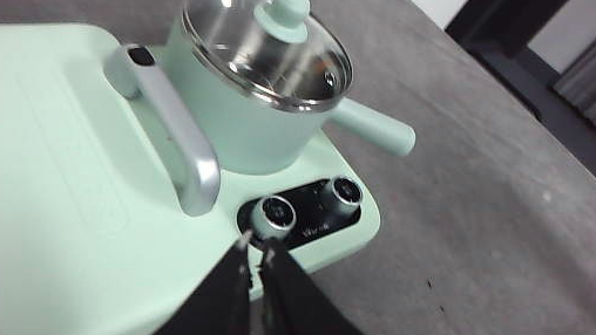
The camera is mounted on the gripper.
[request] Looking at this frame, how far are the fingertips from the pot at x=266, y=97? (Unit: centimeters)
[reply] 27.0
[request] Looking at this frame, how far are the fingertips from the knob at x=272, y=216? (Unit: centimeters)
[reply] 28.6
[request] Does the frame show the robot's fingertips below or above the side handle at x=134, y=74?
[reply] below
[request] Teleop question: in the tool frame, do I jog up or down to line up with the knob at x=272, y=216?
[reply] down
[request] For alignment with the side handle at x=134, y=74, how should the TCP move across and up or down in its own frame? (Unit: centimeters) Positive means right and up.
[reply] -8.7, -2.5
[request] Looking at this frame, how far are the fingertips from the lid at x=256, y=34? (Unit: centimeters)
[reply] 34.1
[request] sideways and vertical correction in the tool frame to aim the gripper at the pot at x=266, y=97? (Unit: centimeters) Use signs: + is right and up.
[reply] 0.7, -4.4
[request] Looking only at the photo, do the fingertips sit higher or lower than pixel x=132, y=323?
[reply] higher
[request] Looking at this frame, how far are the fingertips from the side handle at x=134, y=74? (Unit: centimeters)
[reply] 27.5
